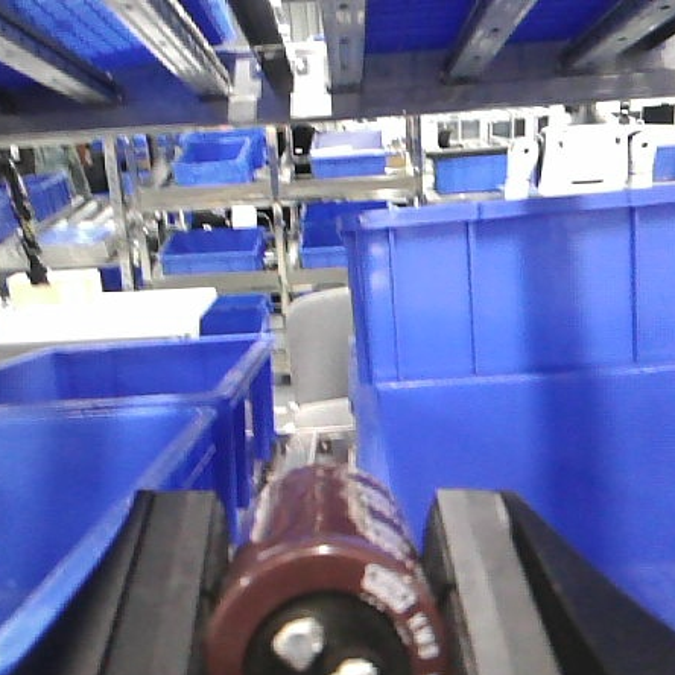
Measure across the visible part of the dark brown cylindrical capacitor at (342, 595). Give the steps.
Physical span ≈ 2.7 cm
Opposite edges: (219, 595), (434, 595)
Span in the image = 434 - 219 = 215 px
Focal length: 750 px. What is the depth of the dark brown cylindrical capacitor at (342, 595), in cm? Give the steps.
Depth = focal length · physical span / span in the image = 750 · 2.7 / 215 = 9.4 cm
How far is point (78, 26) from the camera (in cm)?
74.0
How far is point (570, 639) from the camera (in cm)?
8.1
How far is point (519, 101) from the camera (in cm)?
89.9
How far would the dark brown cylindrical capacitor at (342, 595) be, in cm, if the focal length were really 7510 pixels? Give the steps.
Depth = focal length · physical span / span in the image = 7510 · 2.7 / 215 = 94.3 cm
